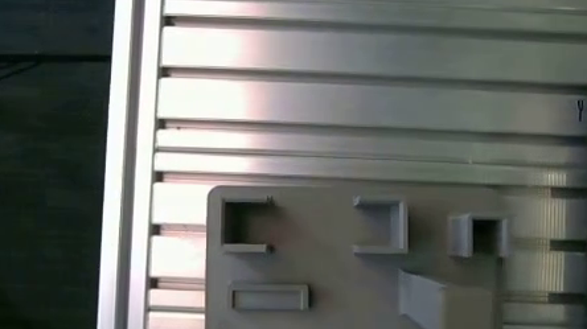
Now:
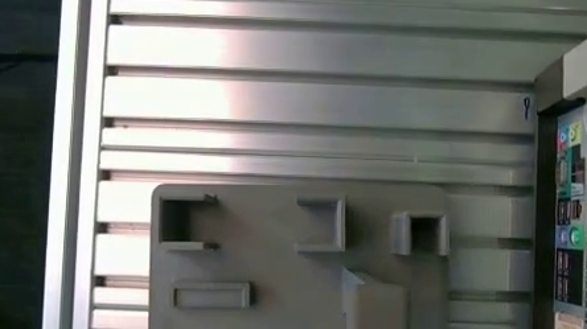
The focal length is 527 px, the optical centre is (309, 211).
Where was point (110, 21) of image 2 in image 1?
[164, 23]
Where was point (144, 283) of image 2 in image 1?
[197, 285]
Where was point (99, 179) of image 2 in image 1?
[153, 180]
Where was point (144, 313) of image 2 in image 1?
[198, 315]
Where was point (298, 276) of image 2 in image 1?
[354, 278]
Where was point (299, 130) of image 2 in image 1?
[353, 132]
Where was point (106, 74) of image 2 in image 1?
[160, 76]
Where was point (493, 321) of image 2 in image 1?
[546, 323]
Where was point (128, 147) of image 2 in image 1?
[182, 148]
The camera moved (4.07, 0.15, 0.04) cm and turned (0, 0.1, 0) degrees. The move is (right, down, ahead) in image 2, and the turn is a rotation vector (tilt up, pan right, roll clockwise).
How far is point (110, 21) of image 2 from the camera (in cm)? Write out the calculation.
Same point in image 1: (164, 23)
Lens distortion: small
Corrected for the turn = (164, 23) rotated by (0, -0.1, 0) degrees = (163, 23)
Shift in x = 163 - 110 = 53 px
Pixels from centre = 163 - 309 = -146 px
Depth = (focal length * move right - pixels from centre * move ahead) / shift = (527 * 4.07 - (-146) * 0.04) / 53 = (2144.89 - (-5.84)) / 53 = 2150.73 / 53 = 40.6 cm
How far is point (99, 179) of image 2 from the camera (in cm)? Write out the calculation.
Same point in image 1: (153, 180)
Lens distortion: small
Corrected for the turn = (153, 180) rotated by (0, -0.1, 0) degrees = (152, 180)
Shift in x = 152 - 99 = 53 px
Pixels from centre = 152 - 309 = -157 px
Depth = (focal length * move right - pixels from centre * move ahead) / shift = (527 * 4.07 - (-157) * 0.04) / 53 = (2144.89 - (-6.28)) / 53 = 2151.17 / 53 = 40.6 cm
